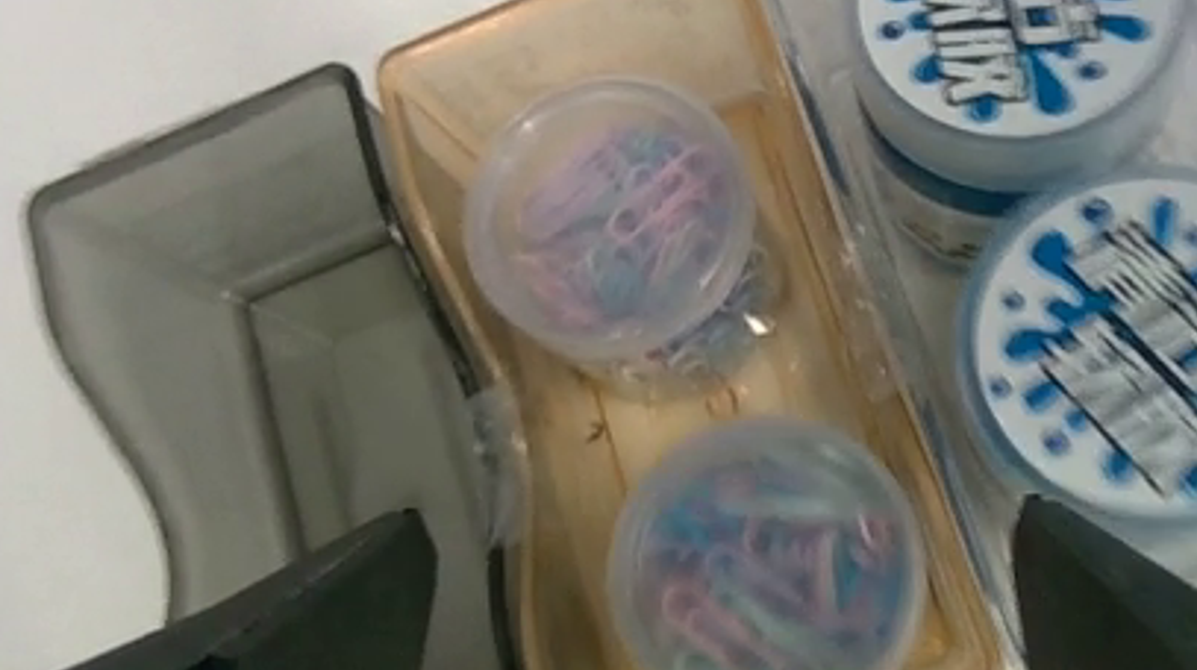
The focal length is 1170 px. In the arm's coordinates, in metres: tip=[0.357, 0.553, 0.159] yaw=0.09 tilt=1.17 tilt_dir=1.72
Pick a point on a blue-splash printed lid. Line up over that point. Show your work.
Blue-splash printed lid: pixel (1151, 321)
Spot straight below the gripper: (787, 589)
Gap right in the picture ≈ 0.065 m
Gap up in the picture ≈ 0.039 m
Picture right, in the arm's axes = (cos(yaw), sin(yaw)) = (cos(0.09), sin(0.09)) = (0.996, 0.090)
Picture up, in the arm's axes = (-sin(yaw), cos(yaw)) = (-0.090, 0.996)
Move = gap right × picture right + gap up × picture up = 0.065 × (0.996, 0.090) + 0.039 × (-0.090, 0.996) = (0.061, 0.045) m
Goal = tip + move = (0.357, 0.553) + (0.061, 0.045) = (0.418, 0.598) m
Length of the move = √(0.061² + 0.045²) = 0.076 m
Lined up to begin with (within 0.02 m)? 0.076 ≥ 0.02, so no
